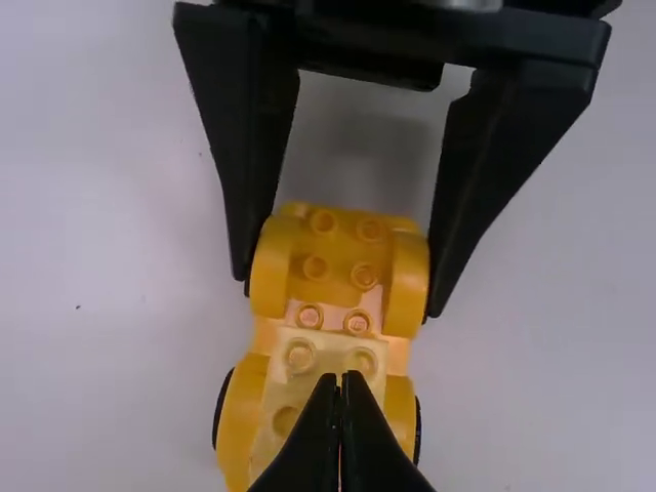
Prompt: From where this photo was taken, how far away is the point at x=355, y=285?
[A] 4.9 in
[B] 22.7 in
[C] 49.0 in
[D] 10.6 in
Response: A

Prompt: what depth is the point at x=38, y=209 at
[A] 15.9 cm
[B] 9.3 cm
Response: A

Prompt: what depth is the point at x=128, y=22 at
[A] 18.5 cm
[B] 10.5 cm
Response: A

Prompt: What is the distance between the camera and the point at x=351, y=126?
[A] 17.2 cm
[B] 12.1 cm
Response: A

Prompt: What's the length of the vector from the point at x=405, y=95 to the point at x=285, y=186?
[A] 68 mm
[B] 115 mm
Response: A

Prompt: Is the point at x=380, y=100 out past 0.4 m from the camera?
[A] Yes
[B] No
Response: B

